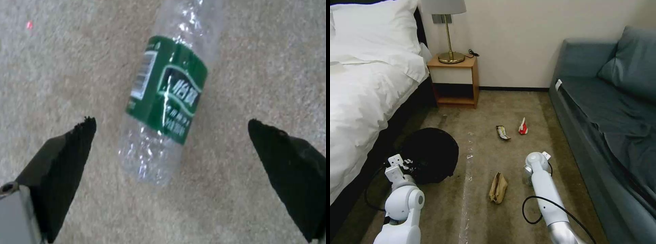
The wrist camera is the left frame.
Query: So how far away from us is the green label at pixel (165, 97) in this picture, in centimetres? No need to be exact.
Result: It's 15 centimetres away.
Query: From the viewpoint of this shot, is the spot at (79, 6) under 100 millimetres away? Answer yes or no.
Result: No.
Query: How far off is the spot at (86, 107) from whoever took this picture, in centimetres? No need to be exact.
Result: It's roughly 22 centimetres from the lens.
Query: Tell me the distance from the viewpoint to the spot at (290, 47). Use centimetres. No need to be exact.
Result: About 20 centimetres from the camera.
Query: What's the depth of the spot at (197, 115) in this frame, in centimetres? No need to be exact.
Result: The camera is 21 centimetres from the spot at (197, 115).
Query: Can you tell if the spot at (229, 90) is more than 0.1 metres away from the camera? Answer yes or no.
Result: Yes.
